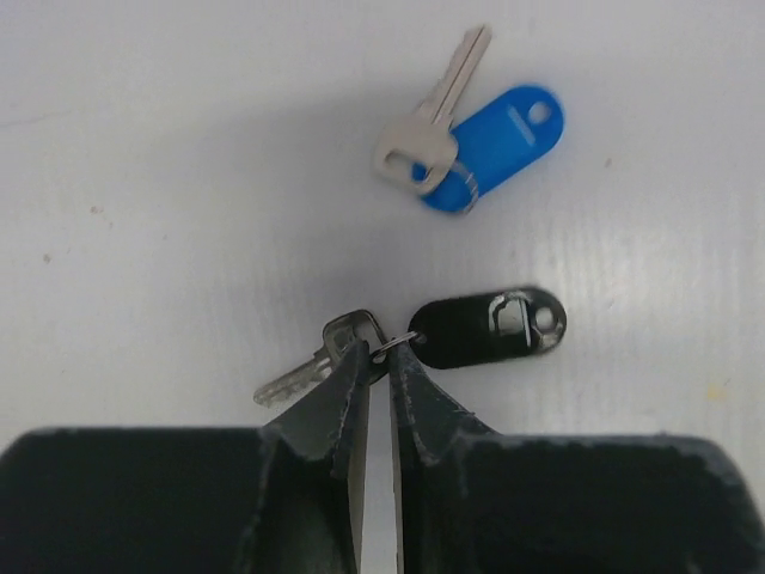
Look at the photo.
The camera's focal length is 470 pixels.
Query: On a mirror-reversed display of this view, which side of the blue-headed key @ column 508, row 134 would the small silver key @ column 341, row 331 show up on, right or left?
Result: right
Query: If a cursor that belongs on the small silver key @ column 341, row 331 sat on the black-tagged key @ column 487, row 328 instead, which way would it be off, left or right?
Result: right
